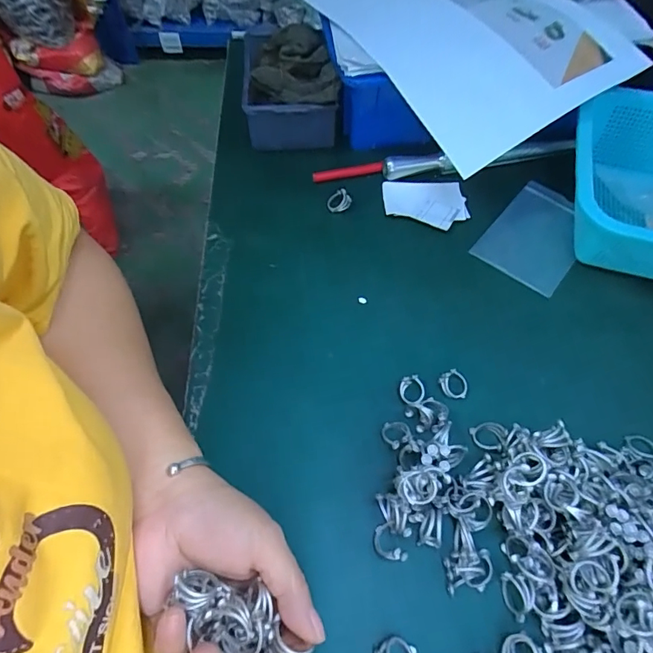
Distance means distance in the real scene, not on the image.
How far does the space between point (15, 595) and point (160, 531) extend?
0.273 feet

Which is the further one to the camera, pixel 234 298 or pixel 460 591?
pixel 234 298

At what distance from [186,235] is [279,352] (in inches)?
51.84

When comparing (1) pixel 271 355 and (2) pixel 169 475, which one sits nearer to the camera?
(2) pixel 169 475

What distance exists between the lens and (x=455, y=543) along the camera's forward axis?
289 mm

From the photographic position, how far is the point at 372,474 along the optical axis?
1.031 ft

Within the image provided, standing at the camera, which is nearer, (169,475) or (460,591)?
(169,475)

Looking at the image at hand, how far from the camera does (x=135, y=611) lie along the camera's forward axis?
0.747 feet

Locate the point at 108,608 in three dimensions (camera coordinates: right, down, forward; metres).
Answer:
(-0.092, 0.119, 0.190)

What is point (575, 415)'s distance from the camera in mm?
337

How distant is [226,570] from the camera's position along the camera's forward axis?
0.23 m

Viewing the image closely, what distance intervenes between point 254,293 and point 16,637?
288 millimetres

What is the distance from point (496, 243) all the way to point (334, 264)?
0.15 meters

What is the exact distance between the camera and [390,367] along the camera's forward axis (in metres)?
0.36

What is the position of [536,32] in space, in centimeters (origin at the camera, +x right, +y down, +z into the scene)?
(18.6, -26.0, 39.8)

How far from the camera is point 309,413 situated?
342 mm

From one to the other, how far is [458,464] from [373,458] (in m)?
0.06

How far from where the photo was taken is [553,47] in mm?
399

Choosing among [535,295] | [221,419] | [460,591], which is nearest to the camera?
[460,591]

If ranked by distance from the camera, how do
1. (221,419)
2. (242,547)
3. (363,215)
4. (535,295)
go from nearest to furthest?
(242,547) < (221,419) < (535,295) < (363,215)

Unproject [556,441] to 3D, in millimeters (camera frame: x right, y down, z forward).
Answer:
(148, 74, 290)

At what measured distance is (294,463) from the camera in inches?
12.65

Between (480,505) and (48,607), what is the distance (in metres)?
0.24
